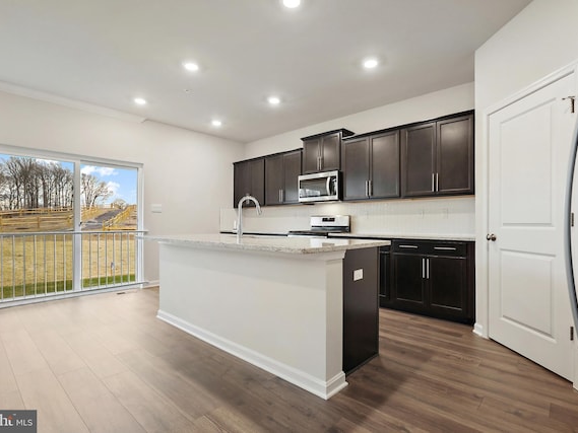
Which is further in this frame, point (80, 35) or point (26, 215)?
point (26, 215)

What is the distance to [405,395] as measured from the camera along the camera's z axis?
1853 mm

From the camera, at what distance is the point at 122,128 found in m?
4.77

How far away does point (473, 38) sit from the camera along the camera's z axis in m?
2.77

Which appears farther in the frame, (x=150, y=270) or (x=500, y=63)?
(x=150, y=270)

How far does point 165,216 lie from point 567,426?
5332 mm

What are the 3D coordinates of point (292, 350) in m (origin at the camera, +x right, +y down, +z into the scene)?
(0.02, 0.93, 2.07)

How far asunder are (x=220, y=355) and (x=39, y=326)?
7.06 ft

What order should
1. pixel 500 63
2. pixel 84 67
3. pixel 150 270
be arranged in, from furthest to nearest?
pixel 150 270, pixel 84 67, pixel 500 63

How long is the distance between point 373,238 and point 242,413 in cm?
269

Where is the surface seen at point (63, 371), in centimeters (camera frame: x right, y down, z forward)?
(-162, 112, 216)

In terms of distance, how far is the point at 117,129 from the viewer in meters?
4.72

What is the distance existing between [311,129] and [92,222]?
3.92 meters

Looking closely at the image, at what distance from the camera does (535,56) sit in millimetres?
2332

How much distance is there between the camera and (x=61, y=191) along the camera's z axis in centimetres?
432

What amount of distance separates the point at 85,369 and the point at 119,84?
3220mm

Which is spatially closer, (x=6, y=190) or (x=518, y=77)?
(x=518, y=77)

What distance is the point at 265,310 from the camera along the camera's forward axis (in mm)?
2246

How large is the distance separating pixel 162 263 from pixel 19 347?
1.33 meters

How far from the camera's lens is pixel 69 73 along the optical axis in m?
3.46

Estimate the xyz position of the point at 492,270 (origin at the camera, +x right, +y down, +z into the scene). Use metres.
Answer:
(1.88, 0.50, 2.74)

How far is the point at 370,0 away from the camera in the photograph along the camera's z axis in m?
2.30

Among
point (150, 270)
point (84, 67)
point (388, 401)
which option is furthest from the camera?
point (150, 270)
